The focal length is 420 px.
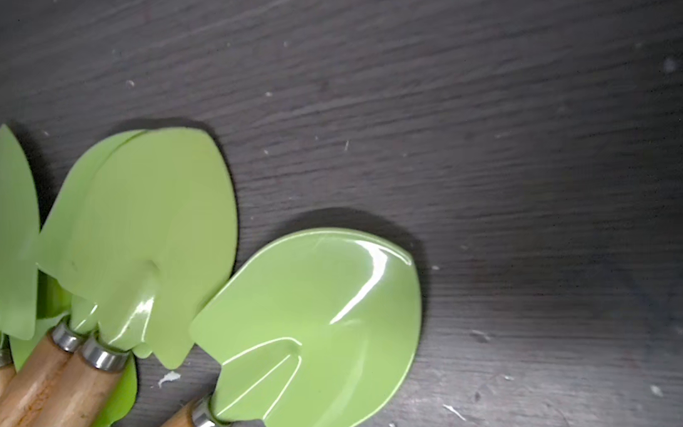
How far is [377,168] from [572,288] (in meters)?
0.073

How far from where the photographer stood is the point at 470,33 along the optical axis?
136mm

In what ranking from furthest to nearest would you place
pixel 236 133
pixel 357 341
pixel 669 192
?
pixel 236 133
pixel 357 341
pixel 669 192

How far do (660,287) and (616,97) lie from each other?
2.05 inches

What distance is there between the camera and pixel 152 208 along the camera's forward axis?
0.182 meters

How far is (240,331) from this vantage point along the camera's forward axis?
0.553 ft

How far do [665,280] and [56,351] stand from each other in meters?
0.245

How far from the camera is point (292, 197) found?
16.5 centimetres

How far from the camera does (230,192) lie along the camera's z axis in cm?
17.1

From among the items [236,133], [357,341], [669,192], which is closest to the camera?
[669,192]

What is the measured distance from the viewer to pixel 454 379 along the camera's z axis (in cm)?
14.4

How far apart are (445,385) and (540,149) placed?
0.266ft

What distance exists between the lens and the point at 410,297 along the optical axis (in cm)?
14.2

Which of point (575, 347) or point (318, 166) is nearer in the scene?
point (575, 347)

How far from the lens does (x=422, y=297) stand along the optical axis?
14.7cm

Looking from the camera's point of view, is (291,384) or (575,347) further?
(291,384)

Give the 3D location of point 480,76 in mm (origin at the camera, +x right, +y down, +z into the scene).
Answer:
(43, -38, 135)

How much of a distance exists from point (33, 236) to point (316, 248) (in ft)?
0.495

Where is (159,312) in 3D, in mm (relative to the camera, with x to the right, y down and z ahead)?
(-82, 43, 188)

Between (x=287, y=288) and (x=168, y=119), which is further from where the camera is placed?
(x=168, y=119)

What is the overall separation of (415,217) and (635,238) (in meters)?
0.065

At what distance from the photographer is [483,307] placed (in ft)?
0.456

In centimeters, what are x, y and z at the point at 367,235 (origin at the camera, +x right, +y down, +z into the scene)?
(0.9, 0.8, 14.6)
